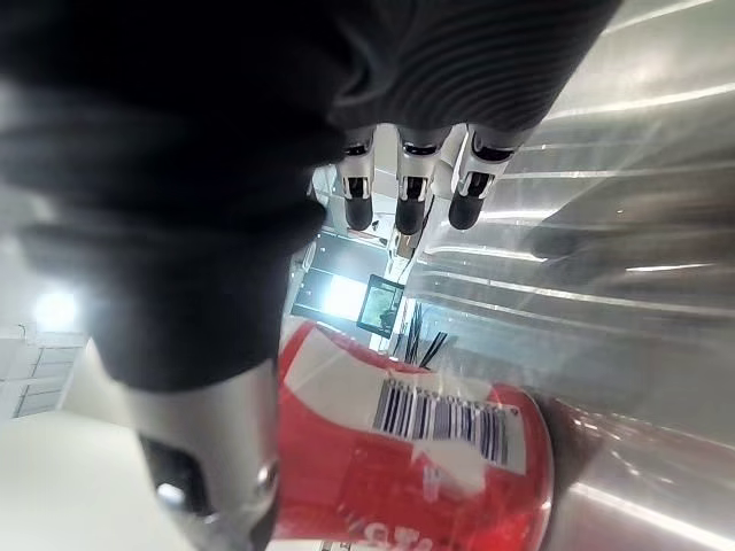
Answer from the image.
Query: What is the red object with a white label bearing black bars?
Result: It is a red container, apparently a tub or bottle, with a barcode on it.
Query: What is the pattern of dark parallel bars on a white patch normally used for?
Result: It is a barcode, which is normally scanned to identify a product.
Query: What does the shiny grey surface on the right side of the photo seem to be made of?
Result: It seems to be made of metal or a glossy, reflective plastic.
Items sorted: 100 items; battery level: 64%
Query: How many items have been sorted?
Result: 100 items
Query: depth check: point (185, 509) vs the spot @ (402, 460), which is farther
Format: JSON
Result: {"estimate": "spot @ (402, 460)"}
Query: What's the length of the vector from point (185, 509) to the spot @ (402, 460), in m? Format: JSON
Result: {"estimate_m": 0.064}
